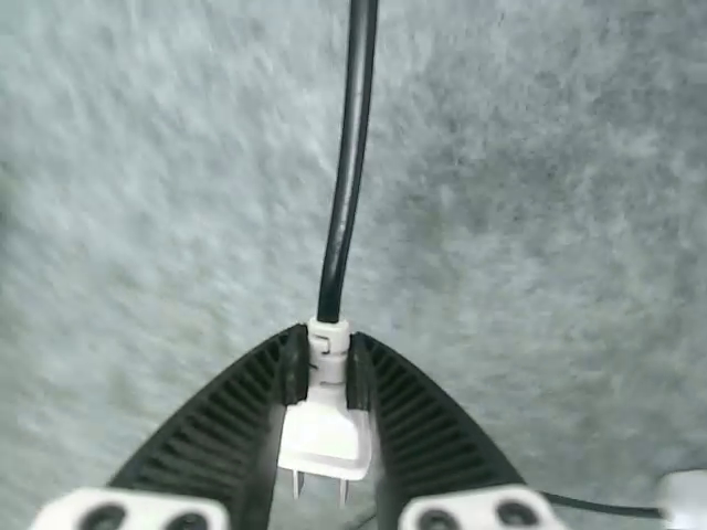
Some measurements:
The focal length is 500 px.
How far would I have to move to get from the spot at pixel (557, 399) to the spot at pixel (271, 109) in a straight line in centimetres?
Around 15.1 cm, point to point.

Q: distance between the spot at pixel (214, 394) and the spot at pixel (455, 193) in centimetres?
Approximately 10.7 cm.

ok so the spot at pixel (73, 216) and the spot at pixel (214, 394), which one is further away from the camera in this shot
The spot at pixel (73, 216) sits farther back.

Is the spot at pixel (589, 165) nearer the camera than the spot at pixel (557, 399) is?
Yes

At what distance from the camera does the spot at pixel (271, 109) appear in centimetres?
Close to 16.6 cm.

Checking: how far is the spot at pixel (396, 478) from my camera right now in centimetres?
Its depth is about 8.4 cm.

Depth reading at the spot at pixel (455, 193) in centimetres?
Approximately 17.1 cm.

